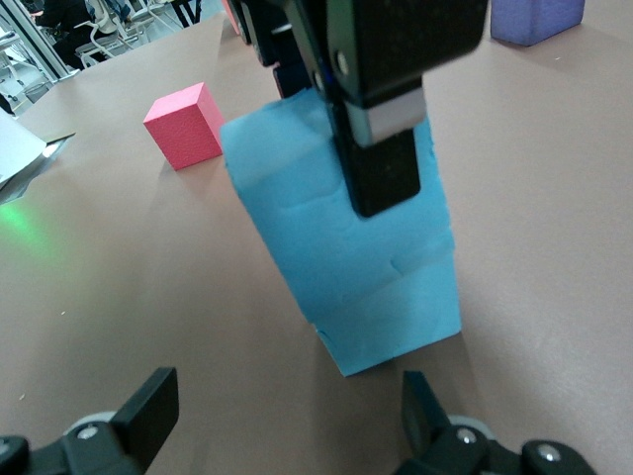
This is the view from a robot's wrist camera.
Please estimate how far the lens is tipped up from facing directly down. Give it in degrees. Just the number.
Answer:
49
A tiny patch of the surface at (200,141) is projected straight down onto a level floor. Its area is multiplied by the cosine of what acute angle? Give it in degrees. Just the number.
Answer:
89
